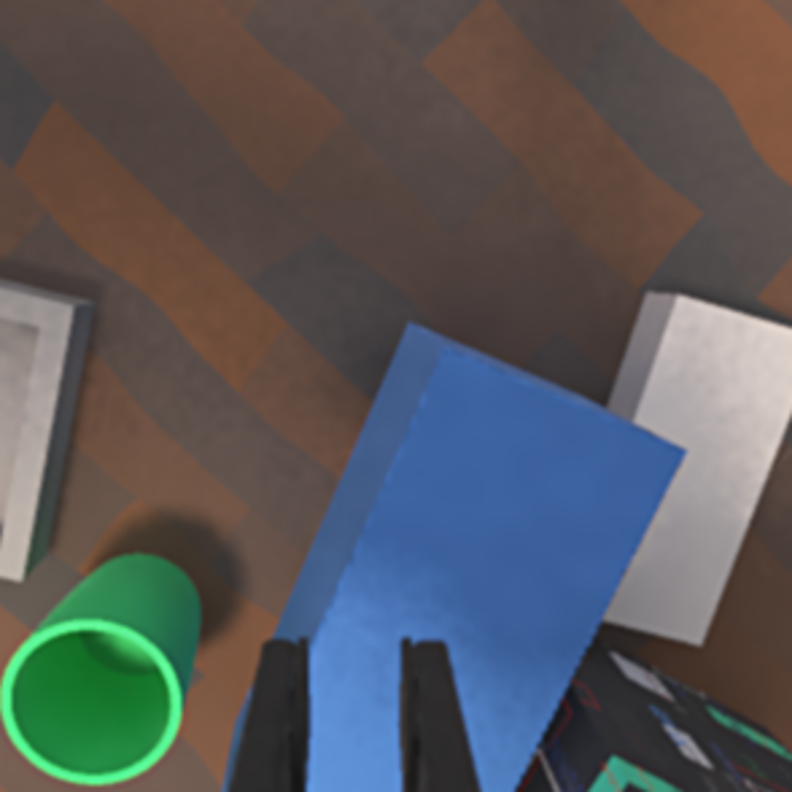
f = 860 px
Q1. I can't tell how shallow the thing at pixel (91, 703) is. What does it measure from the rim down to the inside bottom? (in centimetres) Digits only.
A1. 5.1

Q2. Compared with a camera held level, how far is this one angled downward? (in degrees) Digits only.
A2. 80

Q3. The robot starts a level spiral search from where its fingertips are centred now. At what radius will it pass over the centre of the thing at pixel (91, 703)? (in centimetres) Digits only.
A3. 8.0

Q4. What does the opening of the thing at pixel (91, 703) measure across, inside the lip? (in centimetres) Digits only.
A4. 4.1

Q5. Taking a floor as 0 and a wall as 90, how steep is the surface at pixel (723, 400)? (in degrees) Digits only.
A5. 0

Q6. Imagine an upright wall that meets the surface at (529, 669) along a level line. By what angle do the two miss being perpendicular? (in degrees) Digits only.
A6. 0

